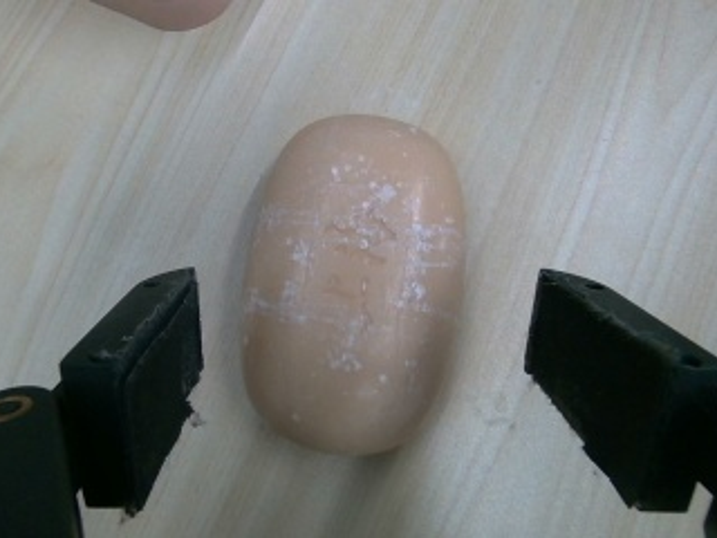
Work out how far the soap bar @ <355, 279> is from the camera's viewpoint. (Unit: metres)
0.121 metres
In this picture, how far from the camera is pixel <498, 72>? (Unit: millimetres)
160 millimetres
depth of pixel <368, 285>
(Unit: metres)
0.121 metres
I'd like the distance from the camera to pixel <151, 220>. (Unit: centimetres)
14.7 centimetres
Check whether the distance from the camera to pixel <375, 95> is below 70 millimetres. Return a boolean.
false
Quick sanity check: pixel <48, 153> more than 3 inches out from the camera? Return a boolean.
true
